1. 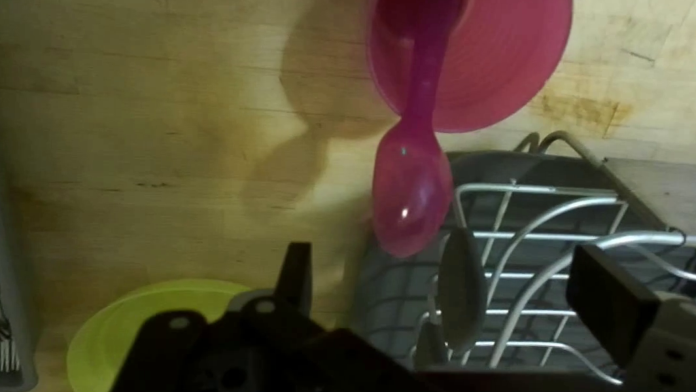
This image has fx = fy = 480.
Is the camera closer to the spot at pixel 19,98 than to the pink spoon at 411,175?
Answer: nope
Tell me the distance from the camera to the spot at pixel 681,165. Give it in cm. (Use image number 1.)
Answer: 24.5 centimetres
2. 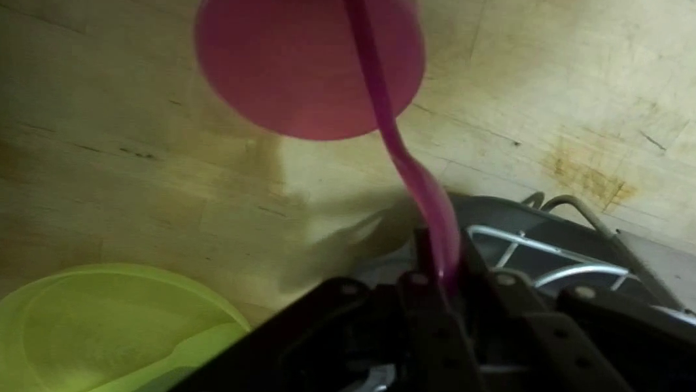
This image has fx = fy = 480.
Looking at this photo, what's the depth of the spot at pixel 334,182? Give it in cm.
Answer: 28.0 centimetres
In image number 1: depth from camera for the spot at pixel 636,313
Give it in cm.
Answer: 12.4 centimetres
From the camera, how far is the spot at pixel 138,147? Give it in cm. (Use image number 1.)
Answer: 27.8 centimetres
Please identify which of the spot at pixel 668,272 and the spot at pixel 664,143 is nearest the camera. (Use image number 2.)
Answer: the spot at pixel 668,272
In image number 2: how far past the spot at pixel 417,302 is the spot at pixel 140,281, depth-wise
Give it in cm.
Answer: 18.9 centimetres
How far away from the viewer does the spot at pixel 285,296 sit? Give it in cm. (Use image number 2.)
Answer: 31.9 centimetres
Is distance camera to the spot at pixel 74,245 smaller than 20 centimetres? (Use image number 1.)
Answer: nope
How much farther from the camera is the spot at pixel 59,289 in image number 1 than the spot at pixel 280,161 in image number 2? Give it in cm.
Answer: 5.7 centimetres
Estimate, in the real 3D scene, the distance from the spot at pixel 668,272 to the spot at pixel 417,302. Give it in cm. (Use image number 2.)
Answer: 15.9 centimetres
